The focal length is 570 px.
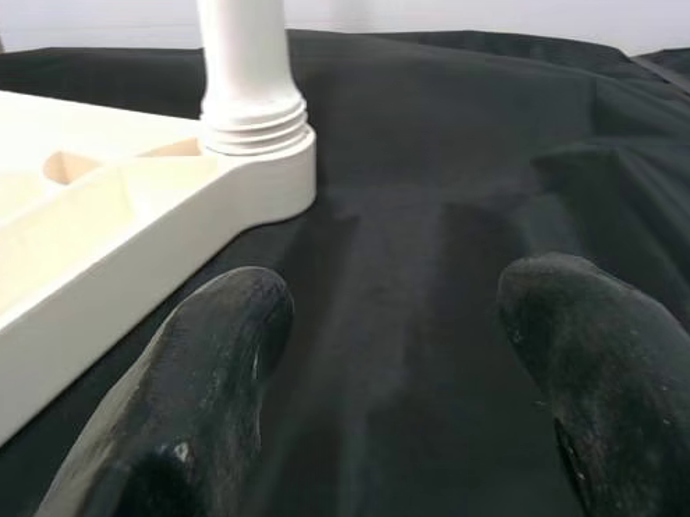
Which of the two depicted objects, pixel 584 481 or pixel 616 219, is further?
pixel 616 219

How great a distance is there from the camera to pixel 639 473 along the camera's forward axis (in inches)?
2.48

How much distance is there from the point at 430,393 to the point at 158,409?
0.402ft

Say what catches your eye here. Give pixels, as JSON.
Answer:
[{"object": "table", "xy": [29, 264]}]

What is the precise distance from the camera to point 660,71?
1.446 ft

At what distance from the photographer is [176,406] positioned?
0.207 feet

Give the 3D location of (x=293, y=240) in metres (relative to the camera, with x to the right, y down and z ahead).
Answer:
(-0.024, -0.009, 0.265)

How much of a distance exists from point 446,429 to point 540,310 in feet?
0.277

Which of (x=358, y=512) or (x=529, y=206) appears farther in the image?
(x=529, y=206)

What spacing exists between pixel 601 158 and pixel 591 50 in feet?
0.578

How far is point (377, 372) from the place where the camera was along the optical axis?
0.597 ft

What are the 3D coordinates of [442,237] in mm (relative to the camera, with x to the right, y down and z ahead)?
(44, -10, 255)

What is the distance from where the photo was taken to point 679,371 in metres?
0.064

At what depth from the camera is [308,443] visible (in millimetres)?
161

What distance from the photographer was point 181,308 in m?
0.082

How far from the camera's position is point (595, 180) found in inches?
11.49

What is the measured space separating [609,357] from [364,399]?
0.365 feet

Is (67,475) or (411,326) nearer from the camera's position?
(67,475)
